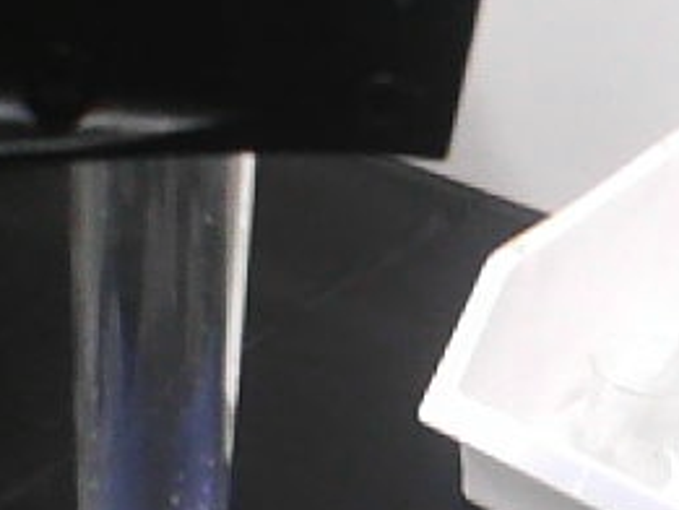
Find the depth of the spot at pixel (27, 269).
79.9 cm.
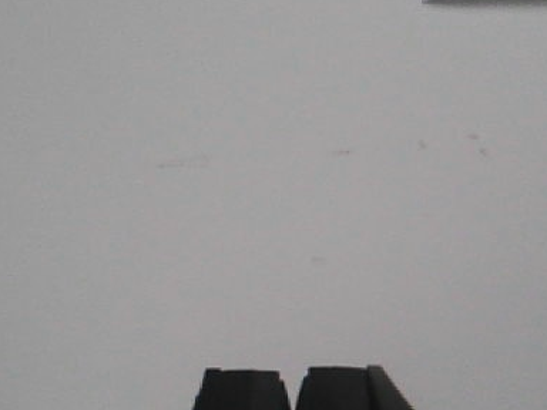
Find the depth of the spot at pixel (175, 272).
76.0 cm.
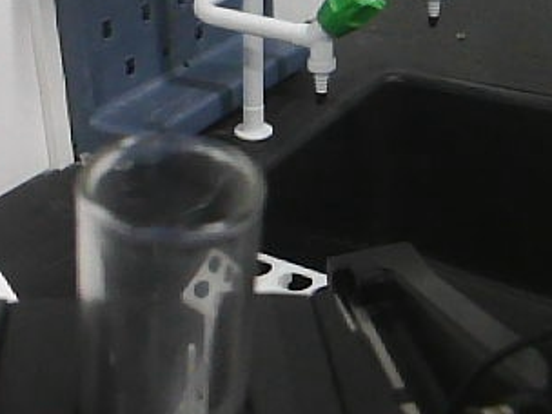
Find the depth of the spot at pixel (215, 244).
9.0 cm.
